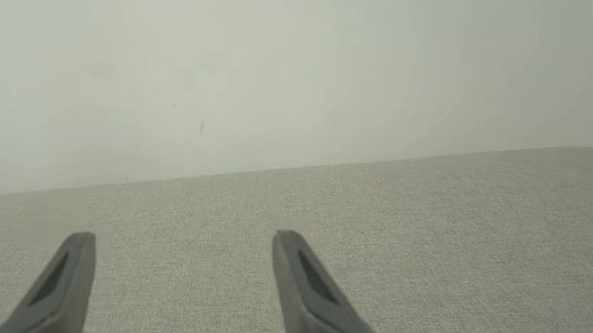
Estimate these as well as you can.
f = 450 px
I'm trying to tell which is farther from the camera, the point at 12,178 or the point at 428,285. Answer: the point at 12,178
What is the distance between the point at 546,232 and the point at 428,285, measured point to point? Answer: 10.7 cm
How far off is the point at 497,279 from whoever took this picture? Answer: 28.8 cm
